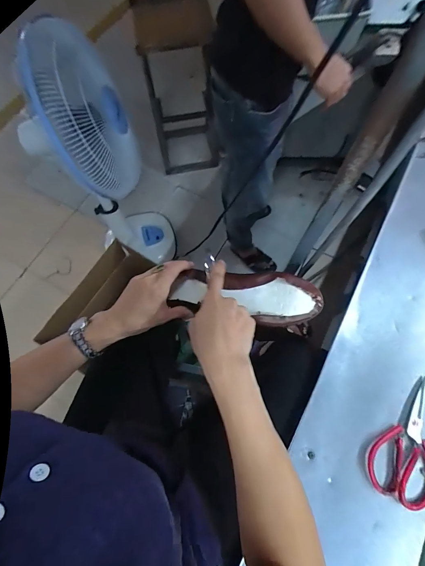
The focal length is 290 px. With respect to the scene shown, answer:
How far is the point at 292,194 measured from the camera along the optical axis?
1.61 meters

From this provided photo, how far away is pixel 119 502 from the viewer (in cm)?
20.0

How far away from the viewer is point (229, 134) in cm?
83.1

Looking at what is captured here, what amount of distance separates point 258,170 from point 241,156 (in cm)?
7.0

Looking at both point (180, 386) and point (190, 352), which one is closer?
point (180, 386)

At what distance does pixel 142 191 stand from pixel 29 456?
4.861 feet

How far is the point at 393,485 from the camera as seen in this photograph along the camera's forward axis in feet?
1.50

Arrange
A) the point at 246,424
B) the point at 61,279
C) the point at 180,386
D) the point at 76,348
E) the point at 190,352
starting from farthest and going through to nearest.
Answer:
the point at 61,279 → the point at 190,352 → the point at 180,386 → the point at 76,348 → the point at 246,424

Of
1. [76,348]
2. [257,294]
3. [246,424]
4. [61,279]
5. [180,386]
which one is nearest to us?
[246,424]

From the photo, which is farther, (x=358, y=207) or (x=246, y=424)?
(x=358, y=207)

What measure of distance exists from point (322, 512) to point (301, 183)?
149.3 cm

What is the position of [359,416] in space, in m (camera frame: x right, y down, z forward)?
(0.254, 0.232, 0.498)

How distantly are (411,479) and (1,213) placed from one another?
2.00m

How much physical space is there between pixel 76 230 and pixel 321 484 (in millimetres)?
1532

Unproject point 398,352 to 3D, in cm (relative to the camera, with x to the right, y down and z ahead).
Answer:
(35.1, 13.1, 54.2)

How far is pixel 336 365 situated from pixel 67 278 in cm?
137.3

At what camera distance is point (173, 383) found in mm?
647

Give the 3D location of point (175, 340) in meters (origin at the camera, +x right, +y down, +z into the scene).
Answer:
(-0.120, 0.191, 0.958)

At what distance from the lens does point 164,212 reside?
5.234 ft

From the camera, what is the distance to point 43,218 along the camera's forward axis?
160.1 centimetres

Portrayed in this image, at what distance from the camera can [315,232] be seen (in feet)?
1.97

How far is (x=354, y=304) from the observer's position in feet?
1.86

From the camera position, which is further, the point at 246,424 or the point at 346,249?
the point at 346,249
